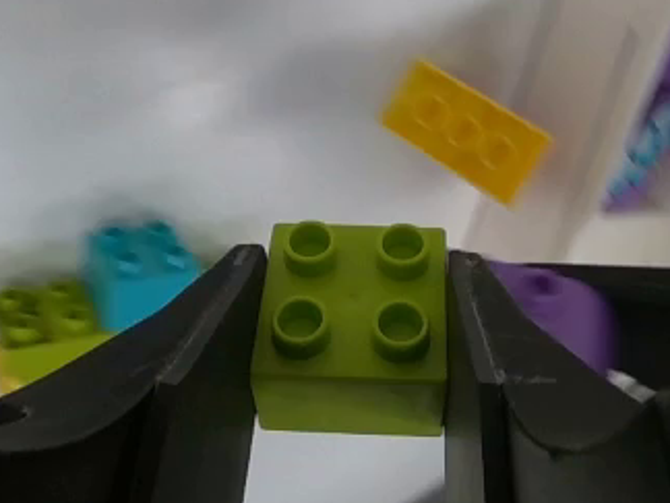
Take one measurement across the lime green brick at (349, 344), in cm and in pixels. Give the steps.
True span ≈ 3.6 cm
Opposite edges: (348, 434), (352, 227)
Span in the image = √((352 - 348)² + (434 - 227)²) = 207 px
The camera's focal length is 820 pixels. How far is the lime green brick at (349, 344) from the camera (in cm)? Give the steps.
Depth = focal length × true span / span in the image = 820 × 3.6 / 207 = 14.3 cm
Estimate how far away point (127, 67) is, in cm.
25.7
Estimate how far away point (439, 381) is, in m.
0.13
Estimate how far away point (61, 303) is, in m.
0.27
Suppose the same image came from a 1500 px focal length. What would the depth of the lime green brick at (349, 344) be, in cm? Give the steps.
Depth = focal length × true span / span in the image = 1500 × 3.6 / 207 = 26.1 cm
